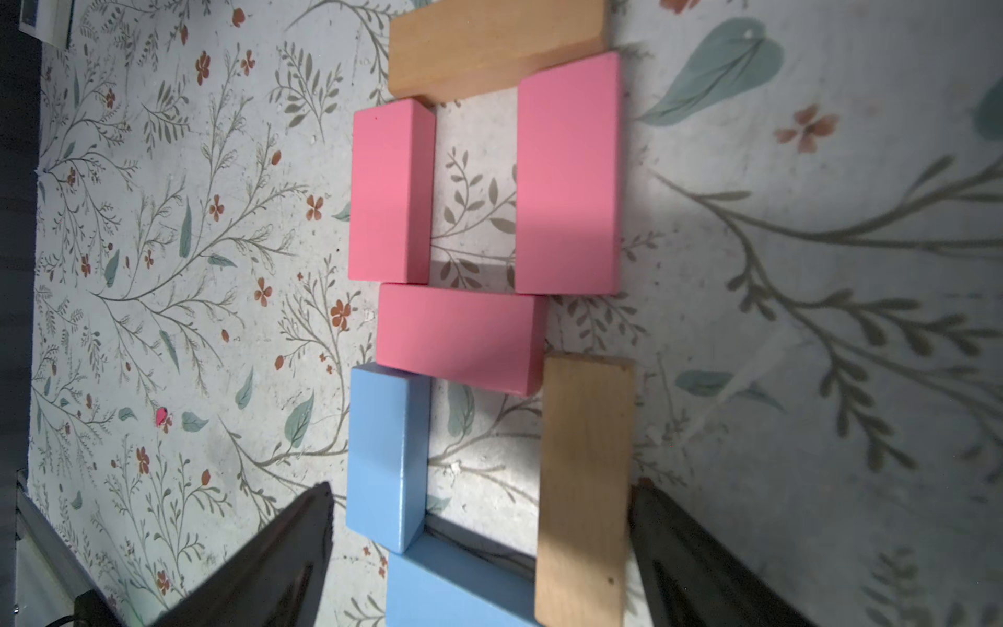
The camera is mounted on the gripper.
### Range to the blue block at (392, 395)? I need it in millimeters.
128 millimeters

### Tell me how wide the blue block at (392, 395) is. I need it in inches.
1.2 inches

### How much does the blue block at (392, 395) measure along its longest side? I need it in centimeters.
6.2 centimeters

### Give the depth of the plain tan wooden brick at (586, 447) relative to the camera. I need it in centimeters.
9.9 centimeters

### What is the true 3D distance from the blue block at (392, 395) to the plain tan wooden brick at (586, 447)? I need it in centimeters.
6.9 centimeters

